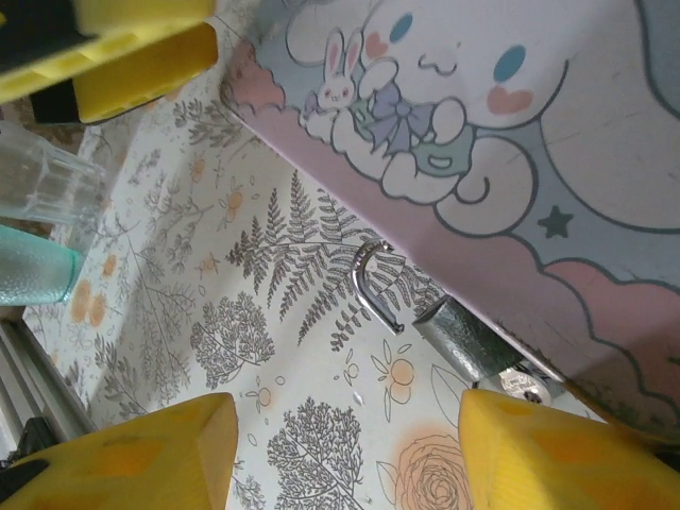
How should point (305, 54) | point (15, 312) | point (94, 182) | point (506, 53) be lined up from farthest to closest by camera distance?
point (15, 312)
point (94, 182)
point (305, 54)
point (506, 53)

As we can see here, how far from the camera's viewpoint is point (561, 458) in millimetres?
65

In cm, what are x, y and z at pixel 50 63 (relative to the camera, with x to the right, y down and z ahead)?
(-6.2, -4.0, 8.7)

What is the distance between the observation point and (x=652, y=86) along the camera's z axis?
0.069 metres

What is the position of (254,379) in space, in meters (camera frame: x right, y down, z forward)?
(-0.047, 0.066, 0.219)

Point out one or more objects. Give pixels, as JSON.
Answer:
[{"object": "clear glass", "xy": [43, 181]}]

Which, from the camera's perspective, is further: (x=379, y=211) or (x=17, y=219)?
(x=17, y=219)

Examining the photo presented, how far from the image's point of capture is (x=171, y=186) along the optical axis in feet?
1.043

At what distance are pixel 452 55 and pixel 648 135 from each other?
46mm

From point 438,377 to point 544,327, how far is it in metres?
0.091

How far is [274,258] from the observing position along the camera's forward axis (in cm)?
22.9

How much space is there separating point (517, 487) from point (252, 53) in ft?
0.488

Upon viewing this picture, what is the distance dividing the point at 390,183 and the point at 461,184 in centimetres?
1.8

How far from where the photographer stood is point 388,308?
0.178m

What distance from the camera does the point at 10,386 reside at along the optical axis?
1.466 ft

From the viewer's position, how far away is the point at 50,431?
1.183 feet

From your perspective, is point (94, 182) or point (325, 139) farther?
point (94, 182)

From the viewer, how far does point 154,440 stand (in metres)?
0.071
